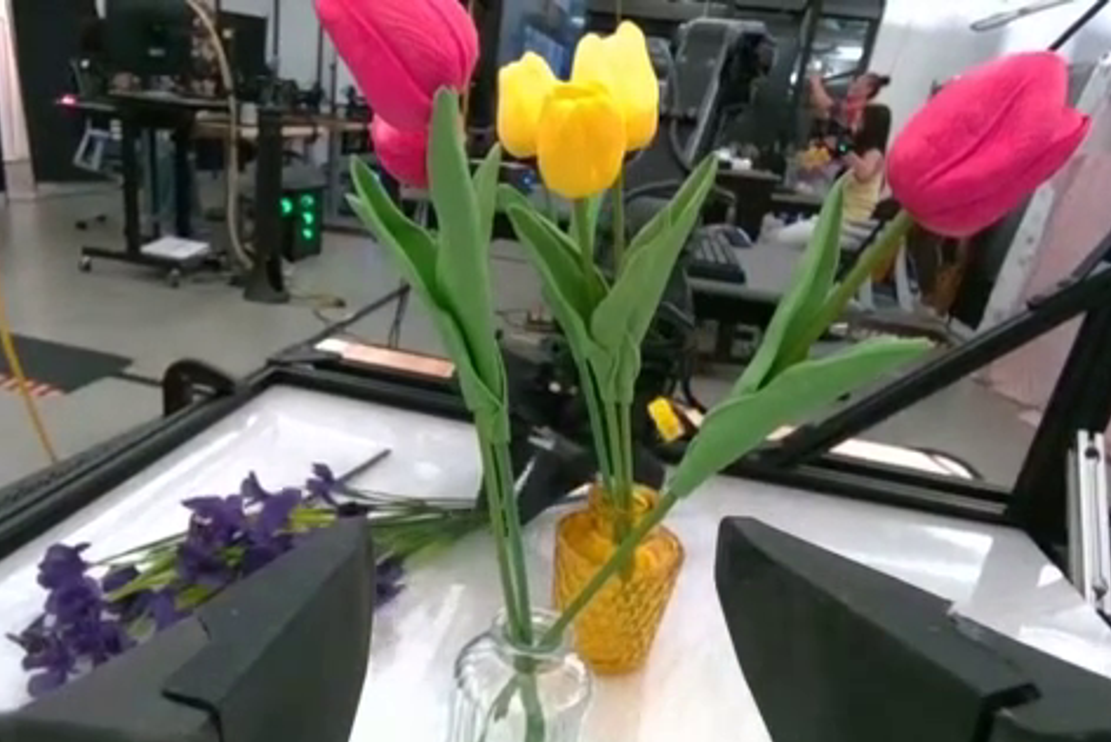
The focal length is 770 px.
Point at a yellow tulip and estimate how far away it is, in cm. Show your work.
Location: (582, 140)
Opposite edges: (581, 83), (581, 199)
Size in the image = 199 - 83 = 116 px
Actual size ≈ 4.0 cm
Distance from the camera = focal length × actual size / size in the image = 770 × 4.0 / 116 = 26.6 cm
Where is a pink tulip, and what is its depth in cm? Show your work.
Location: (985, 142)
Opposite edges: (945, 87), (1032, 192)
Size in the image = √((1032 - 945)² + (192 - 87)²) = 136 px
Actual size ≈ 3.6 cm
Distance from the camera = focal length × actual size / size in the image = 770 × 3.6 / 136 = 20.4 cm
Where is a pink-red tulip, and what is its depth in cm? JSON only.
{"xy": [401, 144], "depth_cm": 21.1}
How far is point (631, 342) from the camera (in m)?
0.346
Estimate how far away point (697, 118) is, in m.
0.594
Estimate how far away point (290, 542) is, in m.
0.471
